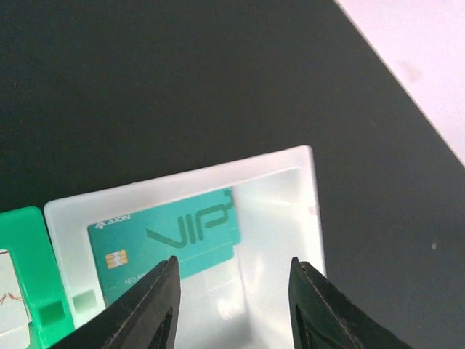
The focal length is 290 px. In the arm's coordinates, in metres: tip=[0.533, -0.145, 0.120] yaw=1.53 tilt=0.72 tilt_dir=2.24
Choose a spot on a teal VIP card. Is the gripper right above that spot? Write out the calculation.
Teal VIP card: pixel (194, 229)
Spot straight below the gripper: (152, 230)
Offset right in the picture ≈ 0.028 m
Offset up in the picture ≈ -0.001 m
Picture right, in the arm's axes = (cos(yaw), sin(yaw)) = (cos(1.53), sin(1.53)) = (0.041, 0.999)
Picture up, in the arm's axes = (-sin(yaw), cos(yaw)) = (-0.999, 0.041)
Move = offset right · picture right + offset up · picture up = 0.028 · (0.041, 0.999) + (-0.001) · (-0.999, 0.041) = (0.002, 0.028) m
Target = tip + move = (0.533, -0.145) + (0.002, 0.028) = (0.535, -0.117) m
Length of the move = √(0.002² + 0.028²) = 0.028 m
Lined up (within 0.02 m)? 0.028 ≥ 0.02, so no
